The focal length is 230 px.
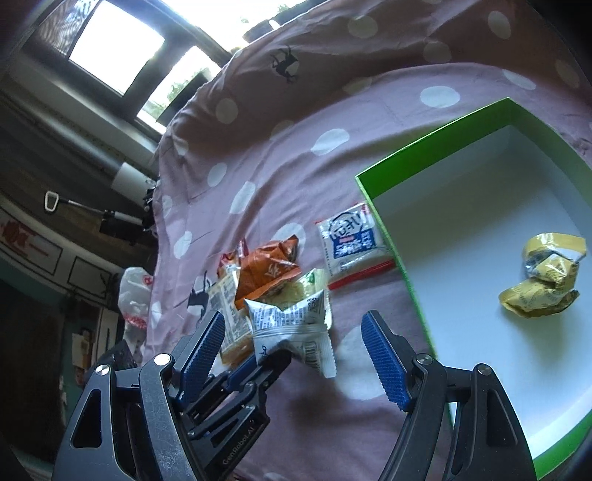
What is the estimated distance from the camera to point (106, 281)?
171.7cm

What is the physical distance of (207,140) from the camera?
0.539 meters

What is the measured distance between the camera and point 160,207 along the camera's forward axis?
2.030 ft

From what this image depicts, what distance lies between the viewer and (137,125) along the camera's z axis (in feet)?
3.212

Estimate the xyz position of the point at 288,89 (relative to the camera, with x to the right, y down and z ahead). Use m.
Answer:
(-0.014, -0.373, 0.421)

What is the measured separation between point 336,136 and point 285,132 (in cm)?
15.6

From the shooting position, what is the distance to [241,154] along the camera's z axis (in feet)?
1.673

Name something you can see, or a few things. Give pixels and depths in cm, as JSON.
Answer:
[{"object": "white plastic bag", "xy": [135, 296], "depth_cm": 72.5}]

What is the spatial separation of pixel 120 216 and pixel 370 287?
1.449 metres

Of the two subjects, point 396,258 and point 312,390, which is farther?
point 312,390

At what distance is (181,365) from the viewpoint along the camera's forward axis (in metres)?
0.071

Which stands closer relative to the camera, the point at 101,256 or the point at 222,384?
the point at 222,384

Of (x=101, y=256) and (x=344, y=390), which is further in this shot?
(x=101, y=256)

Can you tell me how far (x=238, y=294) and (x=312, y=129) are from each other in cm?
32.6

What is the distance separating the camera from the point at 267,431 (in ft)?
0.632

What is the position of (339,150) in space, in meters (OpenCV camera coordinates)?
(0.066, -0.150, 0.305)

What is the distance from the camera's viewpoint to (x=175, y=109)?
1.014 m

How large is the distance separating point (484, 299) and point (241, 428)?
20.1cm
